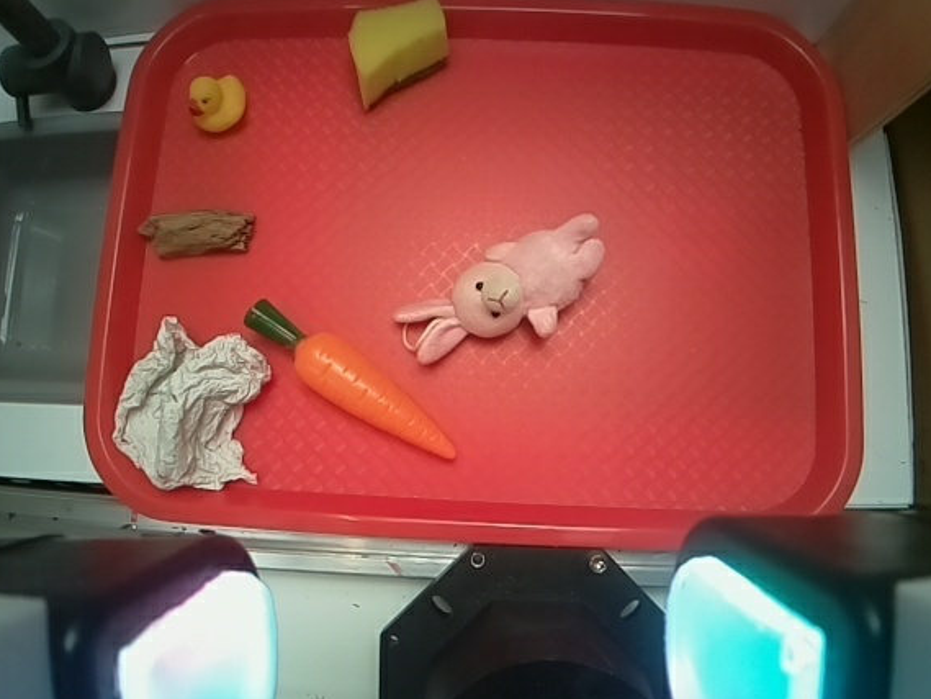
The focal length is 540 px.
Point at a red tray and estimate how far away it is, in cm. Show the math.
Pixel: (692, 432)
Opposite edges: (103, 254), (855, 284)
Apparent size = √((855 − 103)² + (284 − 254)²) = 753 px
Real size ≈ 42.8 cm
Distance from the camera = focal length × real size ÷ apparent size = 540 × 42.8 ÷ 753 = 30.7 cm
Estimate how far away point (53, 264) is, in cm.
32.3
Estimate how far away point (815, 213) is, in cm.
30.0
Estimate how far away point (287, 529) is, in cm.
28.5
